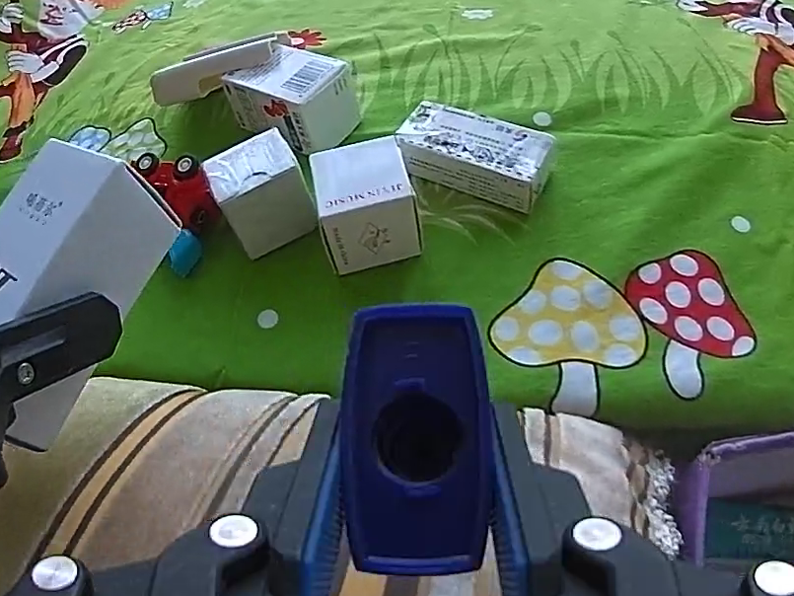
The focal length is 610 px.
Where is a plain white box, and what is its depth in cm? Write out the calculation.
Location: (368, 212)
Edges: (350, 145), (380, 265)
Apparent size = √((380 - 350)² + (265 - 145)²) = 124 px
Actual size ≈ 5.5 cm
Distance from the camera = focal length · actual size / apparent size = 610 · 5.5 / 124 = 27.1 cm
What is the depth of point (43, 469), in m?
0.16
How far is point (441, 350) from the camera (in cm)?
11.5
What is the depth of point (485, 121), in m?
0.29
